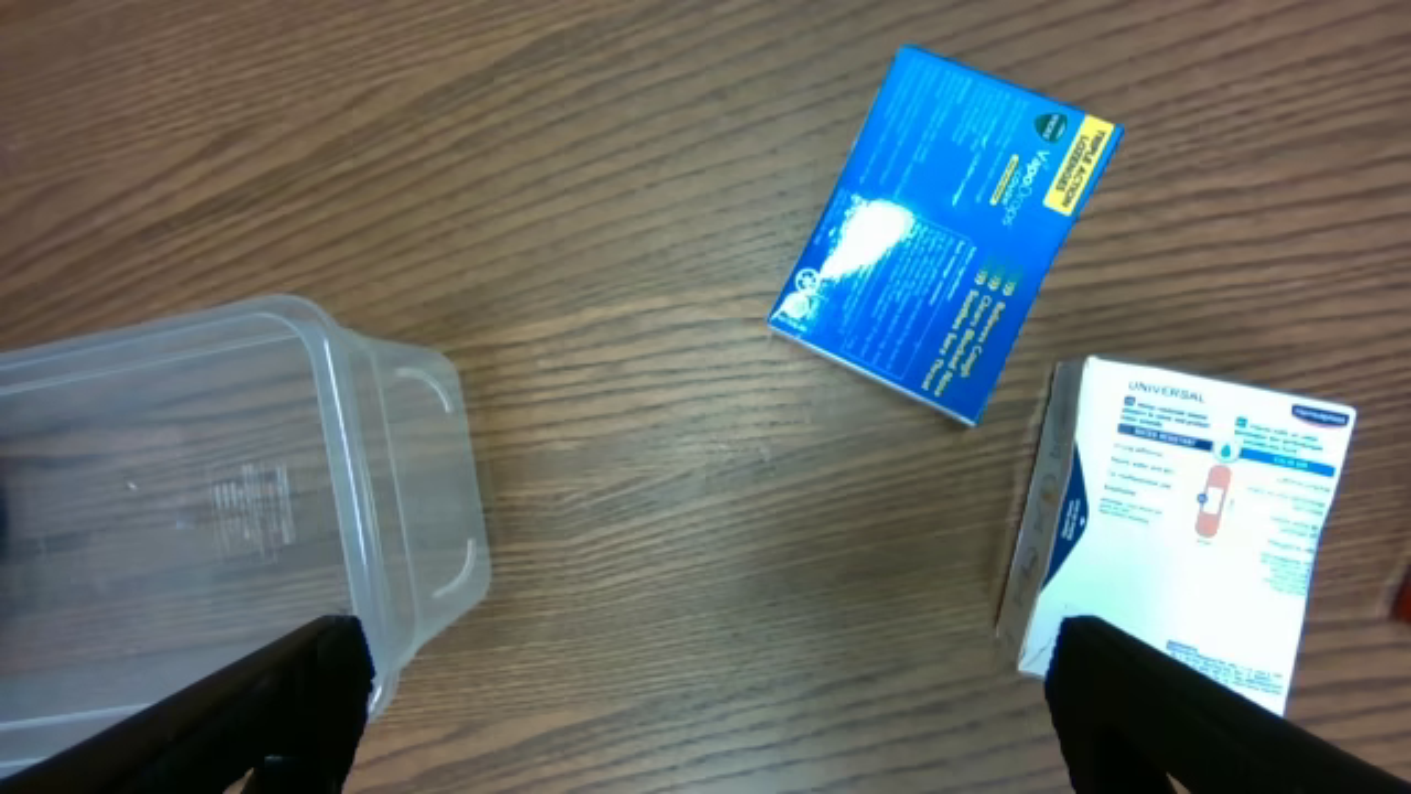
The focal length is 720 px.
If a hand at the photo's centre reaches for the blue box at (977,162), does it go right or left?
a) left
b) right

b

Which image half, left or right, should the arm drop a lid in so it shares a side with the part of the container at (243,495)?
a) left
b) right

a

